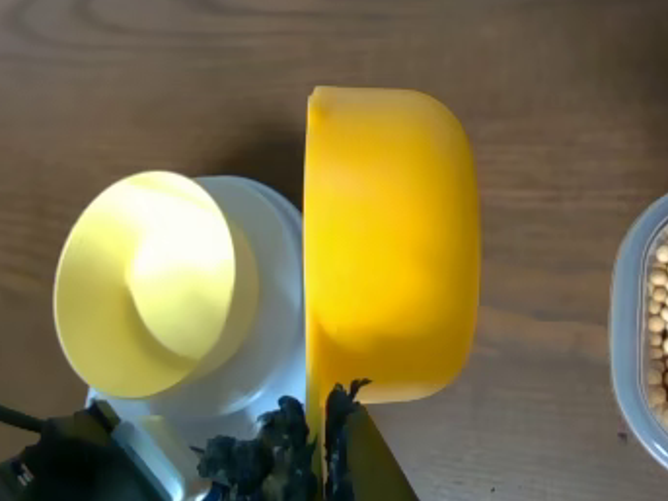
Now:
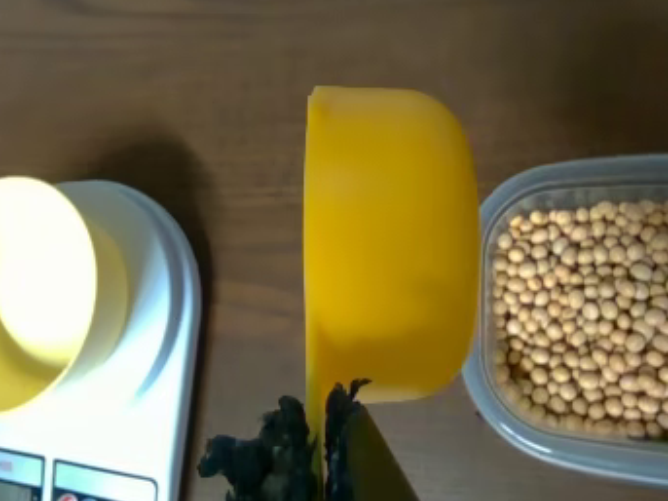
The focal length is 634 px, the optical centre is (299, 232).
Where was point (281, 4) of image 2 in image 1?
[417, 2]
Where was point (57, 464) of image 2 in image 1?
hidden
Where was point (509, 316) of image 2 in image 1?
[666, 334]
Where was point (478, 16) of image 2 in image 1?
[632, 12]
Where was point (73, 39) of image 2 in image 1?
[207, 39]
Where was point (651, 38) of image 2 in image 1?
out of view
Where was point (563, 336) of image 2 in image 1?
out of view
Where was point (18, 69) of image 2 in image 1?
[155, 67]
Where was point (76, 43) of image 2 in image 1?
[211, 42]
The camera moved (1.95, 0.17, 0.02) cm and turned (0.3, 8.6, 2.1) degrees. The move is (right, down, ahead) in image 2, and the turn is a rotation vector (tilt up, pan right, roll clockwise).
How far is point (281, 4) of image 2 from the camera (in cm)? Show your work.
Match in image 1: (417, 2)
Lens distortion: small
Without the rotation = (417, 2) rotated by (-0.3, -8.6, -2.1) degrees = (312, 7)
Shift in x = 312 - 281 = 31 px
Pixels from centre = 312 - 299 = 13 px
Depth = (focal length · move right - pixels from centre · move ahead) / shift = (634 · 1.95 - 13 · 0.02) / 31 = (1236.3 - 0.26) / 31 = 1236.04 / 31 = 39.9 cm
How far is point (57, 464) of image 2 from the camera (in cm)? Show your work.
Match in image 1: hidden, so can't triangulate
Depth ≈ 35.3 cm
